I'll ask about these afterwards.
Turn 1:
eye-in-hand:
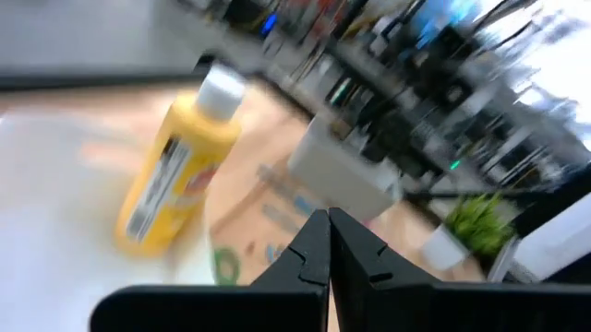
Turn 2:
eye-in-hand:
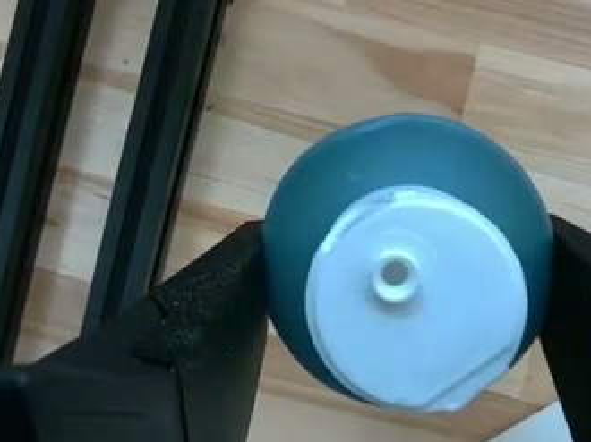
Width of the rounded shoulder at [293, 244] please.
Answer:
Close to 43 mm.
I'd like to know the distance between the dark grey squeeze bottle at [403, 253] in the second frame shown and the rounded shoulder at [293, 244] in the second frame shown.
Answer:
Looks like 19 mm.
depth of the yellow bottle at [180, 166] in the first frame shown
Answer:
I'd estimate 196 mm.
